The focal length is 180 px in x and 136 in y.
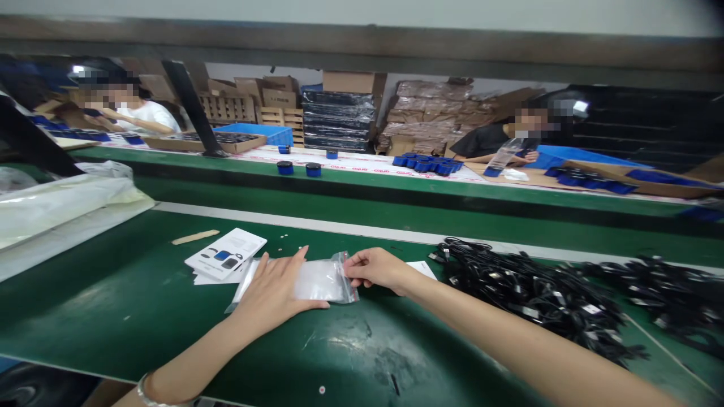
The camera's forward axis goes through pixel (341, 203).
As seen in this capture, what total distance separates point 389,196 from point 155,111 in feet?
5.021

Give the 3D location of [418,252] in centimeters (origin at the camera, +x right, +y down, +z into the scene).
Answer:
(16.0, 13.5, 37.0)

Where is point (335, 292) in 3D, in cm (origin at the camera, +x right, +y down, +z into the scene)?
(-1.0, 17.7, 26.4)

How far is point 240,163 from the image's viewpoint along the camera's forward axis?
2.548 feet

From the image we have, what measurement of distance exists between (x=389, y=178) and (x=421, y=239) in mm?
407

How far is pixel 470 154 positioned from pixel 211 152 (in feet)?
4.646

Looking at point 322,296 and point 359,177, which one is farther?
point 359,177

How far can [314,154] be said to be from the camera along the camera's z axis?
0.924 metres

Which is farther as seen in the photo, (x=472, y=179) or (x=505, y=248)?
(x=472, y=179)

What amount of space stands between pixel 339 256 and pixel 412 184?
1.704ft

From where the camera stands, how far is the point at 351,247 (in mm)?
377

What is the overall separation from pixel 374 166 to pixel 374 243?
544 millimetres

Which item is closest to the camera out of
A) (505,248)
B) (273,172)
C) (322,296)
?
(322,296)

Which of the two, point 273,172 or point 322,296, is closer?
point 322,296

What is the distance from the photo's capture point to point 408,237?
40.5cm

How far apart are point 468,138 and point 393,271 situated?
1.277 metres

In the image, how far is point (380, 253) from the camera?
0.848ft

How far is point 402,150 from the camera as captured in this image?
2885 millimetres

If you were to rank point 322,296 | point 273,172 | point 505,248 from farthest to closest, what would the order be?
1. point 273,172
2. point 505,248
3. point 322,296

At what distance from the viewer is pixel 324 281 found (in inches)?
10.79

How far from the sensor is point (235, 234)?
13.48 inches

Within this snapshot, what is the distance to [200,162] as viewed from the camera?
2.524 ft

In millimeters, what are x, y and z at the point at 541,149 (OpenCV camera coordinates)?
(1304, -465, 1152)
